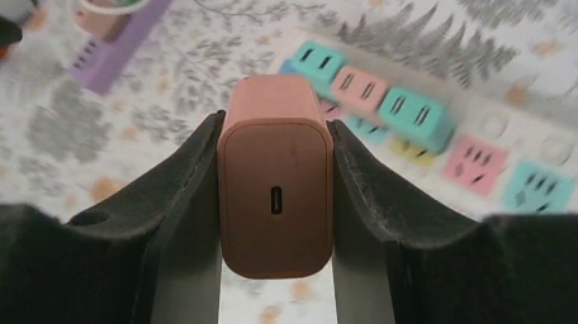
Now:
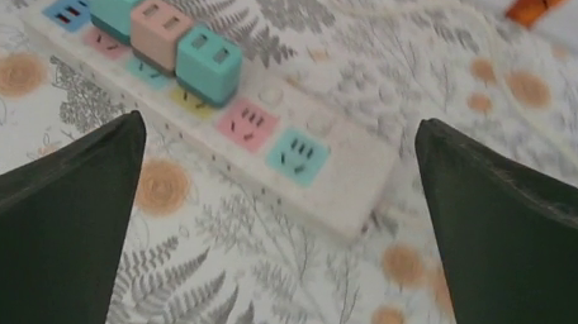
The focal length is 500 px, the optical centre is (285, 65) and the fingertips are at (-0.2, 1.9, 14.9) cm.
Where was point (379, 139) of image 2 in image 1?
out of view
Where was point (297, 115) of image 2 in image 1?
[528, 144]
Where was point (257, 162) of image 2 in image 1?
[493, 206]
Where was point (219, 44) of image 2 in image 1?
[419, 102]
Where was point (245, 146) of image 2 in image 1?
[475, 190]
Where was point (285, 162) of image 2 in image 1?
[526, 202]
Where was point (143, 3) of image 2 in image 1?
[338, 76]
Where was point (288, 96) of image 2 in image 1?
[514, 123]
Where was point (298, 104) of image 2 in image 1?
[527, 130]
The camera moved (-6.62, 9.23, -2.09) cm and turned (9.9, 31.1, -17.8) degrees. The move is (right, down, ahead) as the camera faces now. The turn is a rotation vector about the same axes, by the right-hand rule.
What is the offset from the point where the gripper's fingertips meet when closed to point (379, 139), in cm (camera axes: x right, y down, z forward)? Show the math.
Same point in image 1: out of view, so can't triangulate
Estimated depth ≈ 36.2 cm
Right of the camera = (x - centre x) * depth / focal length = (379 - 285) * 36.2 / 500 = 6.8 cm
Down from the camera = (y - centre y) * depth / focal length = (139 - 65) * 36.2 / 500 = 5.4 cm
From the fingertips = (right, down, depth) - fingertips = (6.8, 5.4, 36.2) - (-0.2, 1.9, 14.9) = (7.0, 3.5, 21.3) cm
If I closed now, would that point be between the fingertips? no
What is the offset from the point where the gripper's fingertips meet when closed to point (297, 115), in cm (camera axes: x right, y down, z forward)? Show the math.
Same point in image 1: (528, 144)
Lens distortion: small
With the camera's turn undone = (528, 144) rotated by (-9.9, -31.1, 17.8) degrees = (200, 253)
Parallax in y = 253 - 115 = 138 px
Pixels from centre = 253 - 65 = 188 px
Depth = (focal length * move down - pixels from centre * move ahead) / parallax = (500 * 9.23 - 188 * (-2.09)) / 138 = (4615 - (-392.92)) / 138 = 5007.92 / 138 = 36.3 cm
Right of the camera = (x - centre x) * depth / focal length = (297 - 285) * 36.3 / 500 = 0.9 cm
Down from the camera = (y - centre y) * depth / focal length = (115 - 65) * 36.3 / 500 = 3.6 cm
From the fingertips = (right, down, depth) - fingertips = (0.9, 3.6, 36.3) - (-0.2, 1.9, 14.9) = (1.1, 1.7, 21.4) cm
If I closed now, would that point be between the fingertips? no
